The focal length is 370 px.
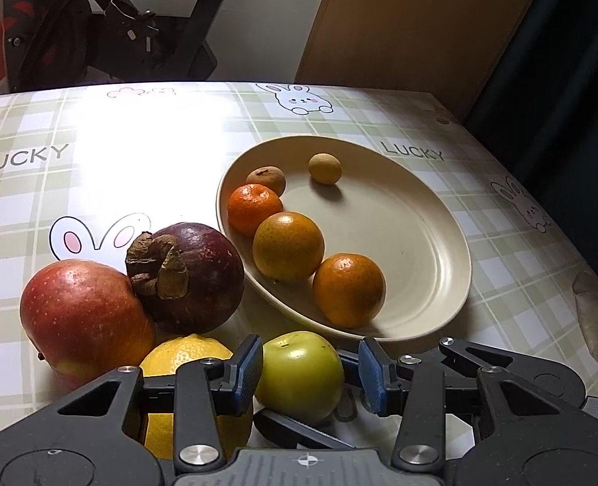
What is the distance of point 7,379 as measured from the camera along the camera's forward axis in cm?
14.7

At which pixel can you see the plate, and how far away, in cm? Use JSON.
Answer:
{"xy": [421, 239], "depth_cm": 30.0}

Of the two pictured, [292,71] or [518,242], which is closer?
[518,242]

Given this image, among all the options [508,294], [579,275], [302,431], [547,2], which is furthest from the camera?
[547,2]

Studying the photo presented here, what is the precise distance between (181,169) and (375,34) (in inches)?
17.13

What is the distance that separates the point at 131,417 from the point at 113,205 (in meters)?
0.21

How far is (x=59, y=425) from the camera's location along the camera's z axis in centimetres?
6.0

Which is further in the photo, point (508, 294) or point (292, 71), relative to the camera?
point (292, 71)

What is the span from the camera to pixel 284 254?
214mm

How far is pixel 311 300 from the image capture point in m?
0.23

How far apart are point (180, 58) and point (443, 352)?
985mm

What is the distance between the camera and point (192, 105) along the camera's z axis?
0.36m

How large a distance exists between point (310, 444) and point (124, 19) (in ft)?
2.77

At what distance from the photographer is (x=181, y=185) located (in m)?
0.28

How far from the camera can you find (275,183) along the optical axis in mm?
265

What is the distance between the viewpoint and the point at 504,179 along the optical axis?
1.486 feet

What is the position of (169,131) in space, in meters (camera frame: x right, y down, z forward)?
(-0.120, -0.104, 0.321)

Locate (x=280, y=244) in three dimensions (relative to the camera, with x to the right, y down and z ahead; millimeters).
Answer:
(-11, 1, 213)

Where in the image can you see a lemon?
[187,351]

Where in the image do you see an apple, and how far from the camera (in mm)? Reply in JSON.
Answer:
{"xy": [85, 314], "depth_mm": 133}

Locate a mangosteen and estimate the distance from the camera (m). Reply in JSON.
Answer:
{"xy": [189, 277], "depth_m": 0.165}

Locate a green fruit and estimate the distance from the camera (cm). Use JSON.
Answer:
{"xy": [301, 376], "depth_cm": 15.5}
